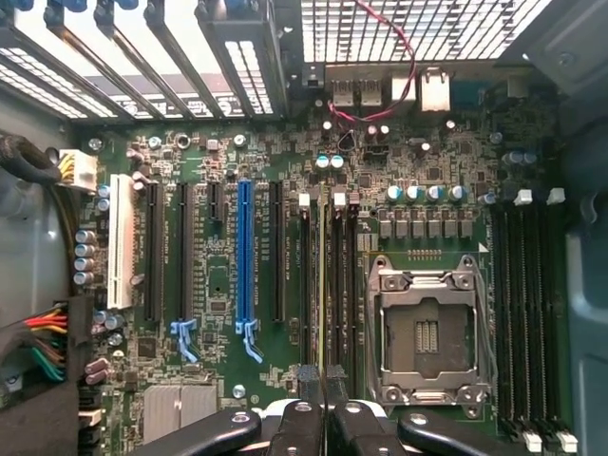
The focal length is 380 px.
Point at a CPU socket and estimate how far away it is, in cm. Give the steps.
Location: (429, 344)
Edges: (428, 271), (428, 405)
Span in pixels = 405 - 271 = 134 px
Real span ≈ 8.4 cm
Depth = focal length · real span / span in pixels = 380 · 8.4 / 134 = 23.8 cm
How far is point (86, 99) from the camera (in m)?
0.217
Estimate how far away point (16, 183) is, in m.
0.207
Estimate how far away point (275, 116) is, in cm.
24.6
